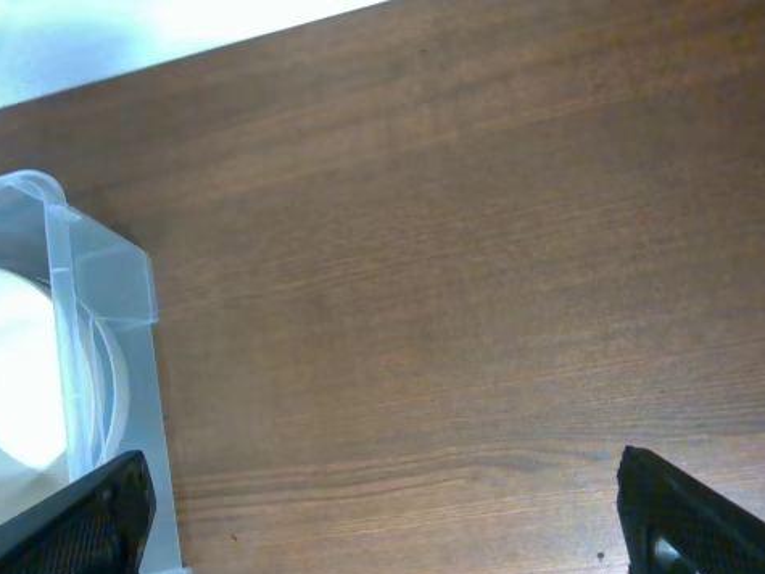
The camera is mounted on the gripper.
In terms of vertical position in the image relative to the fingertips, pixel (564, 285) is further up.
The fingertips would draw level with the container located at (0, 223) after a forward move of 298 millimetres.
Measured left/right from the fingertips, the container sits 281 millimetres left.
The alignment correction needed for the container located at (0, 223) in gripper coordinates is 281 millimetres left and 45 millimetres down.
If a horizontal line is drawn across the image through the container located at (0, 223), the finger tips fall below it.
